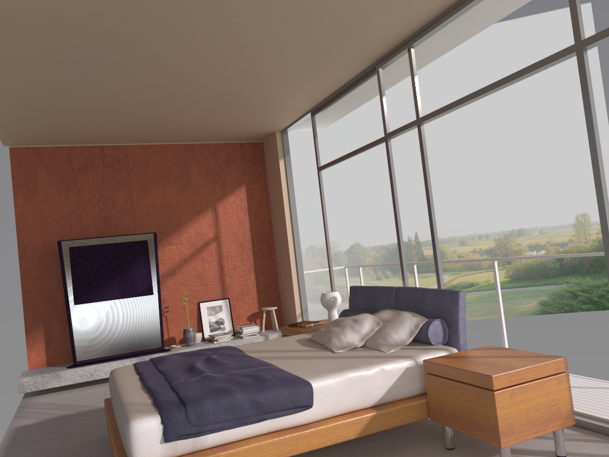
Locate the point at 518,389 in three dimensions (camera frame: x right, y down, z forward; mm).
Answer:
(1175, 884, 2898)

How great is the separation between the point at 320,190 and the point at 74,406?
3.77 metres

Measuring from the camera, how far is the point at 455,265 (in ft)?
76.2

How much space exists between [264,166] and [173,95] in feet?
9.03

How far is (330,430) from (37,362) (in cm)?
509

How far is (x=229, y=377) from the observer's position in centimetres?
338

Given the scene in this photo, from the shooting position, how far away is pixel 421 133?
4774 millimetres

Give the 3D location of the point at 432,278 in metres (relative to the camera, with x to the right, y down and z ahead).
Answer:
(5.68, 2.21, 23.50)

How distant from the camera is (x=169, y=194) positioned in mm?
7587

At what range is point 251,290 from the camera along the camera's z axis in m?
7.94

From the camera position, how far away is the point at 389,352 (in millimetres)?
3731

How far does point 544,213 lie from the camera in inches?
876

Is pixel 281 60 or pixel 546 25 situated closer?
pixel 281 60

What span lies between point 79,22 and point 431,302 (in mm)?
3315

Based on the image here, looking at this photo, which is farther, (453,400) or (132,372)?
(132,372)

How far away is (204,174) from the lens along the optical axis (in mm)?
7821

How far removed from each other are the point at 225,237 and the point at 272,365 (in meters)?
4.35

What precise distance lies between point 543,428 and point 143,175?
6.09 metres

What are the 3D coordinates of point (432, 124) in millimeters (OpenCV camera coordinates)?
(5711, -4646, 23613)

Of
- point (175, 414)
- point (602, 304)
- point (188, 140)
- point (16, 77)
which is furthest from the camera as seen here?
point (602, 304)

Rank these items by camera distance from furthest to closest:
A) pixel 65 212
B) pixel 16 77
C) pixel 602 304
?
pixel 602 304 → pixel 65 212 → pixel 16 77

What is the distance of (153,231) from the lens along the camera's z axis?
7455 millimetres

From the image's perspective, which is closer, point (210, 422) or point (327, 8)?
point (210, 422)
